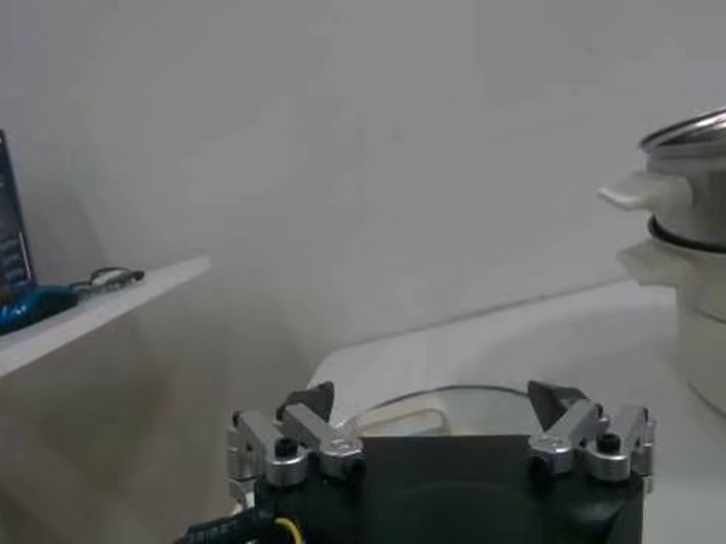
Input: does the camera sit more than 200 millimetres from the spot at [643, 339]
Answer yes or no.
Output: Yes
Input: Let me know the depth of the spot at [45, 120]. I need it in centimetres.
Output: The spot at [45, 120] sits about 78.7 centimetres away.
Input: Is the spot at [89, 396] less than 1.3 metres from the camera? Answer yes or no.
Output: Yes
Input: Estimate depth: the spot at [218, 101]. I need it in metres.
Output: Maybe 0.726 metres.
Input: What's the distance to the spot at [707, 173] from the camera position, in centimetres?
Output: Close to 28.7 centimetres.
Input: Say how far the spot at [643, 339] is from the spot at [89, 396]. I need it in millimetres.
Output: Looks like 905 millimetres.
